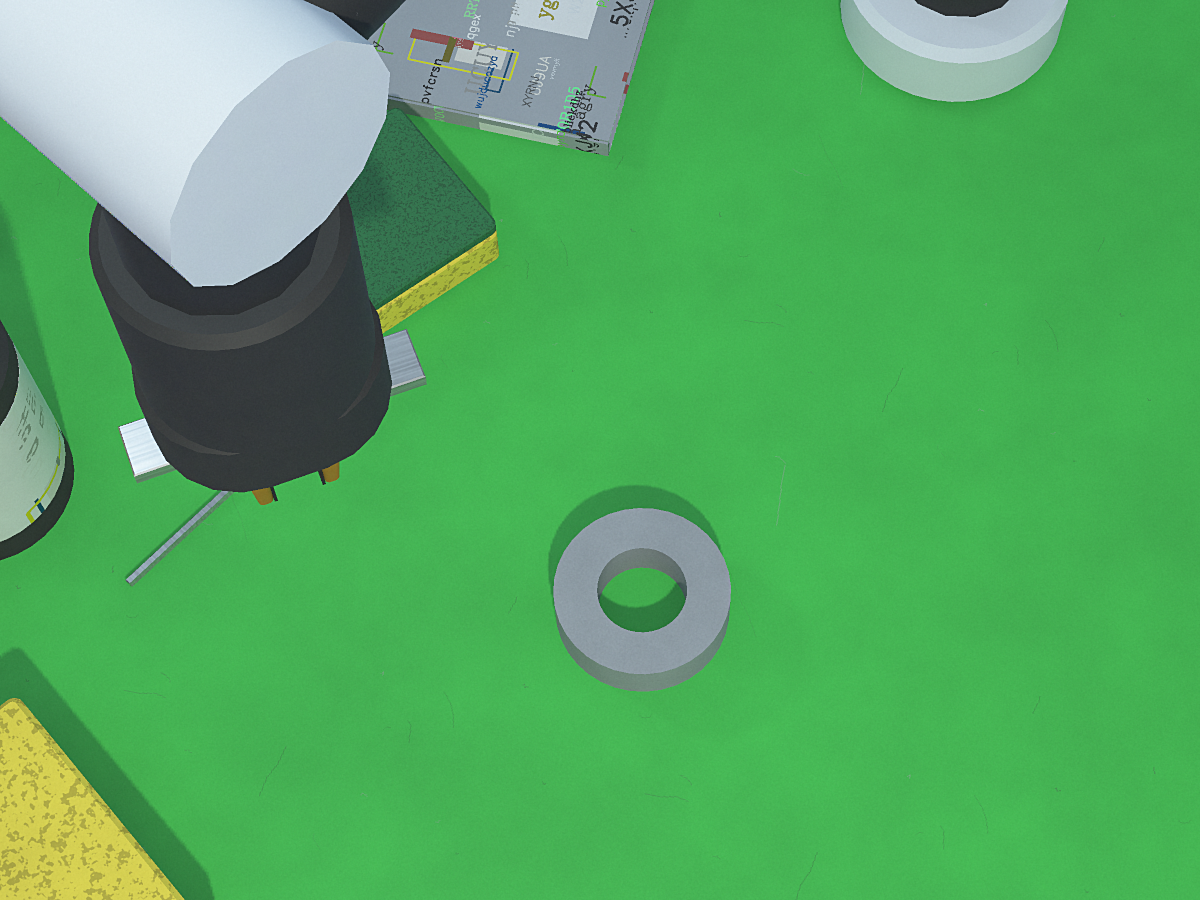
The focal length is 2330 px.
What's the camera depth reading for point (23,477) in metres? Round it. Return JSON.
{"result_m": 0.82}

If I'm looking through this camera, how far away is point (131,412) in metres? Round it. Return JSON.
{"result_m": 0.88}

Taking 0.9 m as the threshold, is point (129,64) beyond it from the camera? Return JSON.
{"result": false}

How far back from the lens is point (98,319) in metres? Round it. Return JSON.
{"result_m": 0.90}

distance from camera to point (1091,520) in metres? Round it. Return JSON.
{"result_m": 0.86}

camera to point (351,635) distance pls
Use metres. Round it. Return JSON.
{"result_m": 0.84}

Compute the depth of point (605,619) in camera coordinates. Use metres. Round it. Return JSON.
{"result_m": 0.82}

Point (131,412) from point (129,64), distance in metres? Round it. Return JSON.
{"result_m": 0.39}

